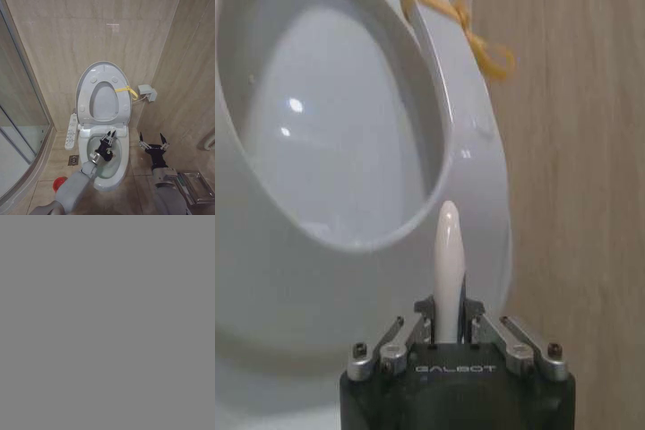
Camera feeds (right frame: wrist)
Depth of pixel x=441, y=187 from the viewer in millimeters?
Approximately 296 mm.
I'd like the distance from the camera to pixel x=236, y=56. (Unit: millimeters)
The depth is 286 mm.
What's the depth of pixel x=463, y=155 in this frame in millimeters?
Somewhere near 318 mm.
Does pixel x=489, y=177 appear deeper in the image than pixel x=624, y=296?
no
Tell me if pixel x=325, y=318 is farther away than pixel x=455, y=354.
yes
